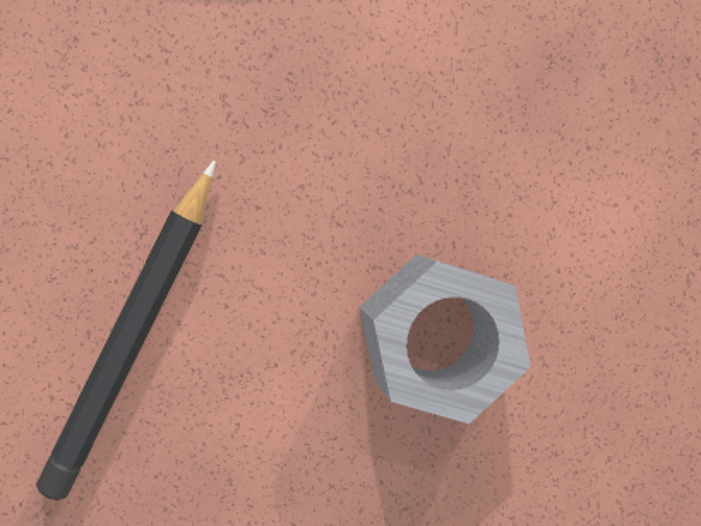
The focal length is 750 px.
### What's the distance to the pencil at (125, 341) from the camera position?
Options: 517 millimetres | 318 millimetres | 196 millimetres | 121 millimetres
196 millimetres

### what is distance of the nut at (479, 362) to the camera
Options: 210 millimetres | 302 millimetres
210 millimetres

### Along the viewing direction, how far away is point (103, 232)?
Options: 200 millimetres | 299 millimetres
200 millimetres

